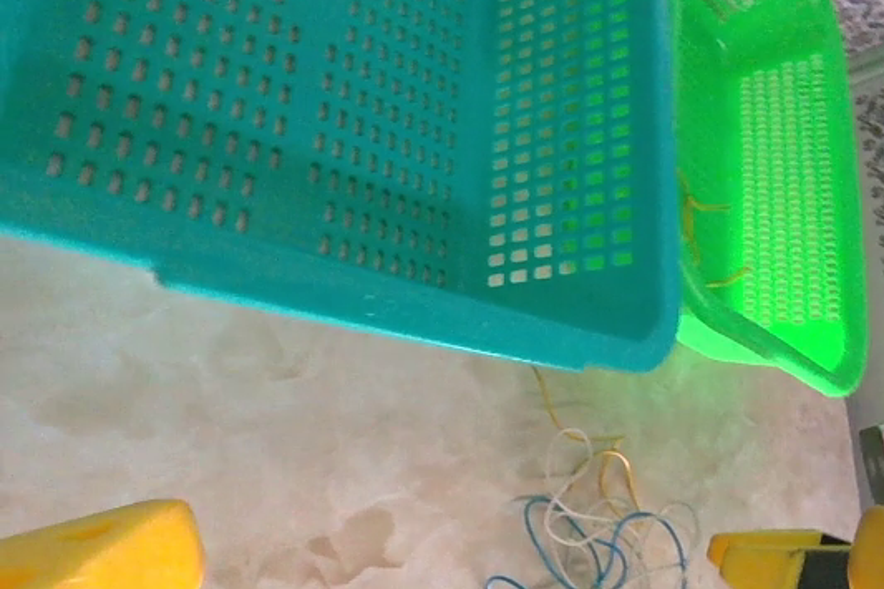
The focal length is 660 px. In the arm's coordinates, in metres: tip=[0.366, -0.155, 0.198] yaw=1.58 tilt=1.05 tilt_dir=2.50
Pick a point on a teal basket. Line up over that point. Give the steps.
Teal basket: pixel (382, 111)
Where the gripper would land: (124, 516)
Offset right in the image ≈ 0.077 m
Offset up in the image ≈ 0.183 m
Image right, in the arm's axes = (cos(yaw), sin(yaw)) = (cos(1.58), sin(1.58)) = (-0.009, 1.000)
Image up, in the arm's axes = (-sin(yaw), cos(yaw)) = (-1.000, -0.009)
Move = offset right · image right + offset up · image up = 0.077 · (-0.009, 1.000) + 0.183 · (-1.000, -0.009) = (-0.184, 0.075) m
Target = tip + move = (0.366, -0.155) + (-0.184, 0.075) = (0.182, -0.080) m
Distance to move = √((-0.184)² + 0.075²) = 0.199 m
Already lined up (within 0.02 m)? 0.199 ≥ 0.02, so no
